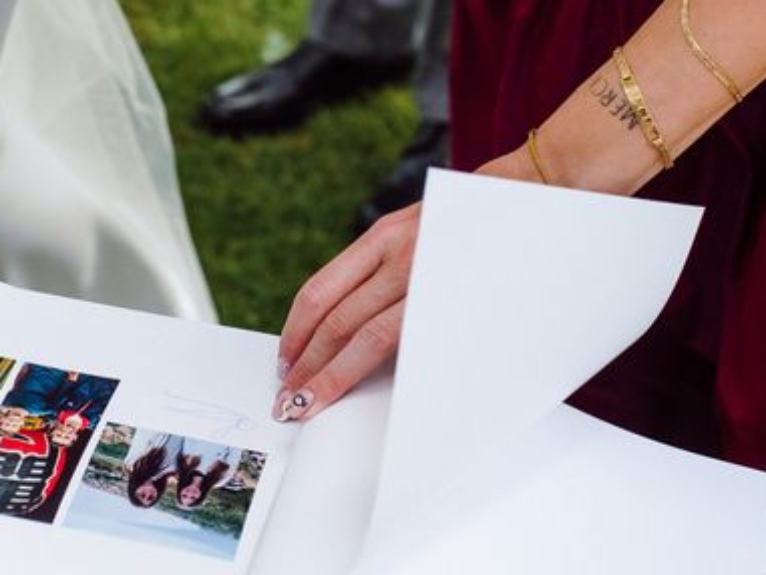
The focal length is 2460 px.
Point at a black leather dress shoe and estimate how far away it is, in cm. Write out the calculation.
Pixel: (294, 89)
Edge pixels: (200, 115), (409, 57)
Size in pixels = sqrt((409 - 200)^2 + (115 - 57)^2) = 217 px
True size ≈ 17.5 cm
Depth = focal length * true size / size in pixels = 2460 * 17.5 / 217 = 198.4 cm
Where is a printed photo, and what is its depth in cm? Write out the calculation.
Pixel: (167, 491)
Edge pixels: (81, 483), (252, 497)
Size in pixels = sqrt((252 - 81)^2 + (497 - 483)^2) = 172 px
True size ≈ 6.7 cm
Depth = focal length * true size / size in pixels = 2460 * 6.7 / 172 = 95.8 cm
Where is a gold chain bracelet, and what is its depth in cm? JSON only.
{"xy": [698, 49], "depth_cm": 98.0}
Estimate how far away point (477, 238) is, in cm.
91.6
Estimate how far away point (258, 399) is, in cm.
99.9
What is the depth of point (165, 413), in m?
0.989
